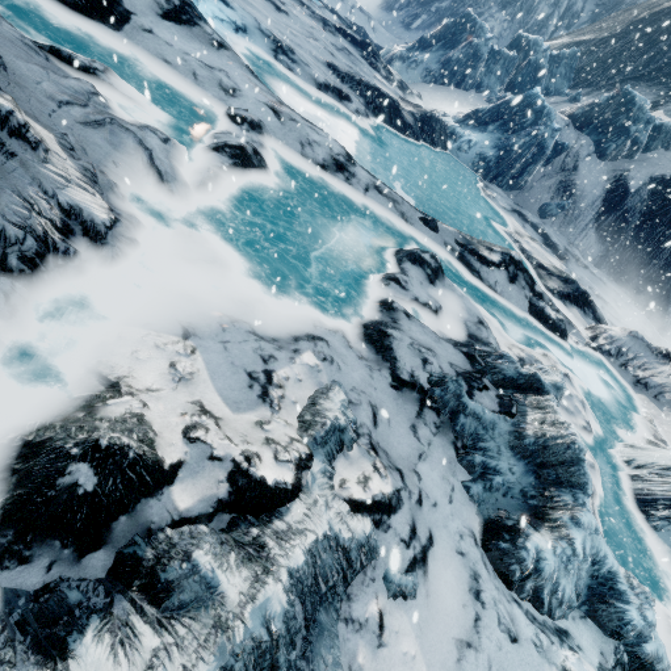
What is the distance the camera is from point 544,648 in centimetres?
449

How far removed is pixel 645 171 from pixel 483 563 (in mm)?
40098

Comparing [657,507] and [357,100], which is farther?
[357,100]

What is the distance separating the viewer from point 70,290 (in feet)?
14.2

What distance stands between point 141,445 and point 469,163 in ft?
105

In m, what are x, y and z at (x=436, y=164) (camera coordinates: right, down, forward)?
(5.74, -9.73, 24.84)

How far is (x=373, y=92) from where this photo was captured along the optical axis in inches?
849

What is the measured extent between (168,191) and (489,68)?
45.7 m

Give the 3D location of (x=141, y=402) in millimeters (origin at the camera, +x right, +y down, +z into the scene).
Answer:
(-1680, 583, 3530)

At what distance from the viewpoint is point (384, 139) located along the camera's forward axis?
1962 centimetres

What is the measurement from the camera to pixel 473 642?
4.15m

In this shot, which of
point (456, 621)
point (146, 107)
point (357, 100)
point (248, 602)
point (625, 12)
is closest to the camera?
point (248, 602)

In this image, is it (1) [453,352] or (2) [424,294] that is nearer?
(1) [453,352]

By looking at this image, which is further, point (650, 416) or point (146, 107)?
point (650, 416)

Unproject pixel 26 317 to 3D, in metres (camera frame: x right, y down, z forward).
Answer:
(-2.87, -0.17, 3.80)

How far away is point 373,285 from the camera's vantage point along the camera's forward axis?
28.1 feet

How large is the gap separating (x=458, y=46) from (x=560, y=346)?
1486 inches

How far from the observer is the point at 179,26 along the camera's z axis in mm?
10633

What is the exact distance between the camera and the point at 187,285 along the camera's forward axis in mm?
5341

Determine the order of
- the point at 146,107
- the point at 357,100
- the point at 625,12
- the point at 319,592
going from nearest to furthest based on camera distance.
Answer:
1. the point at 319,592
2. the point at 146,107
3. the point at 357,100
4. the point at 625,12

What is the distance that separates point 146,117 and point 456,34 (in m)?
43.6

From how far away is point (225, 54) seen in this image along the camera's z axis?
453 inches

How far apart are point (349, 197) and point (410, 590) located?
9538 millimetres
